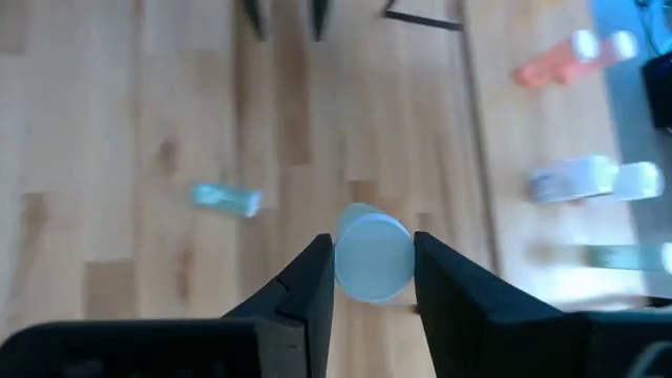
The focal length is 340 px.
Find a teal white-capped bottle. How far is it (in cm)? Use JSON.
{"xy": [227, 198], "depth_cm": 34.2}
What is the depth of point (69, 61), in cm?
32.1
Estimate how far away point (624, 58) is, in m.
0.304
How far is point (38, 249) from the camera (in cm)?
29.0
